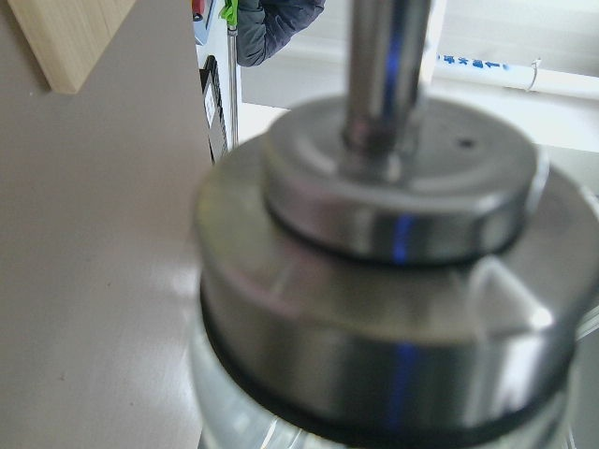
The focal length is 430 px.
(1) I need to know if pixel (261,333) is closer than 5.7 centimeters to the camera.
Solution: no
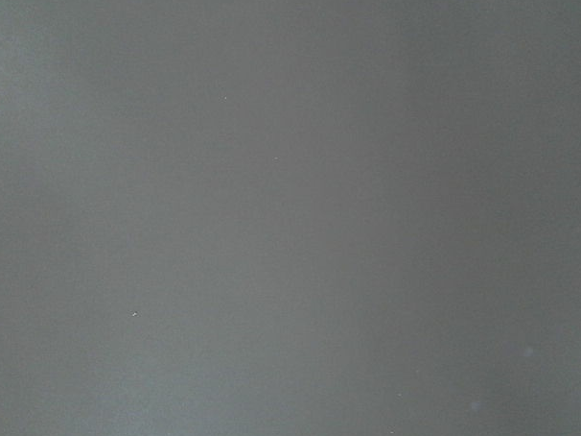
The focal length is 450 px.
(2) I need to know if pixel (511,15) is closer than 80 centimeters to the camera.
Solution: yes
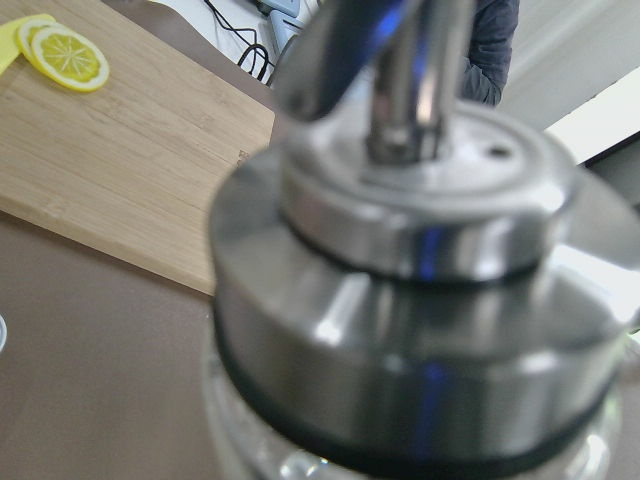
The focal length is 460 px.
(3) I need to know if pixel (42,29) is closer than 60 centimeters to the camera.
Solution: yes
